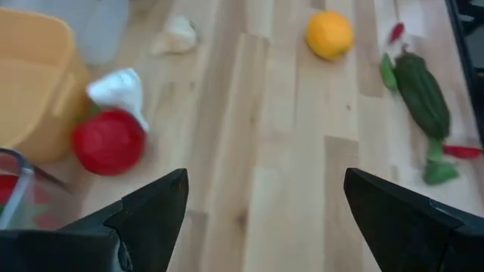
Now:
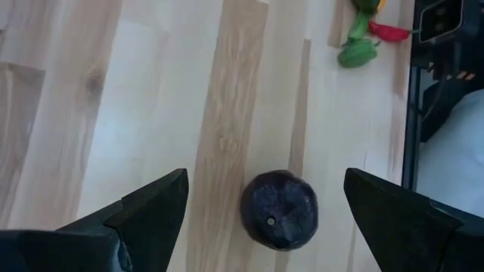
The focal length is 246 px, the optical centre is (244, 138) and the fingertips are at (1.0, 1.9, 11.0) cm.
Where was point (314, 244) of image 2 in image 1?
out of view
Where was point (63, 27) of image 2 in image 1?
[220, 178]
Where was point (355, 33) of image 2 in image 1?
[432, 156]
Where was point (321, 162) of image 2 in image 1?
out of view
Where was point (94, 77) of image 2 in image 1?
[241, 215]
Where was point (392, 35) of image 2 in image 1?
[465, 154]
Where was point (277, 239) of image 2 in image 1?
out of view
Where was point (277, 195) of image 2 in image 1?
out of view
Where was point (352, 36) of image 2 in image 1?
[430, 159]
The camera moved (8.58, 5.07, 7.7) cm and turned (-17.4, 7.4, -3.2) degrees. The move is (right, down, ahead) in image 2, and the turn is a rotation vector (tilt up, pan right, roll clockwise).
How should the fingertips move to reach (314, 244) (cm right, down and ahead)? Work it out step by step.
Match in image 1: out of view, so can't triangulate
Estimated depth ≈ 25.0 cm
Right of the camera ≈ 7.2 cm
Down from the camera ≈ 10.9 cm
From the fingertips = (right, down, depth) − fingertips = (7.2, 10.9, 25.0) − (1.0, 1.9, 11.0) = (6.2, 9.0, 14.0) cm
Between the fingers? no
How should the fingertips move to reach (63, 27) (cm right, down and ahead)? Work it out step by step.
Match in image 1: (220, 178)
Lens distortion: small
Without the rotation = (220, 178) rotated by (17.4, -7.4, 3.2) degrees = (187, 100)
Parallax in x = 187 − 63 = 124 px
Pixels from centre = 187 − 244 = -57 px
Depth = (focal length × move right − pixels from centre × move ahead) / parallax = (246 × 8.58 − (-57) × 7.7) / 124 = (2110.68 − (-438.9)) / 124 = 2549.58 / 124 = 20.6 cm
Right of the camera ≈ -15.3 cm
Down from the camera ≈ -9.5 cm
From the fingertips = (right, down, depth) − fingertips = (-15.3, -9.5, 20.6) − (1.0, 1.9, 11.0) = (-16.3, -11.4, 9.6) cm
Between the fingers? no
